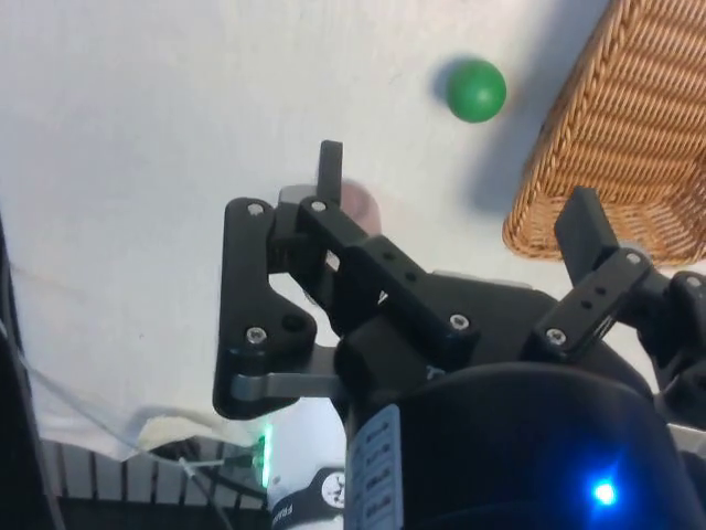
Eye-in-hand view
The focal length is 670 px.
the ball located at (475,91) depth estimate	18.7 inches
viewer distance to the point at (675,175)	22.4 inches
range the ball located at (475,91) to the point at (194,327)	15.3 inches
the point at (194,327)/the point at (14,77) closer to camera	The point at (14,77)
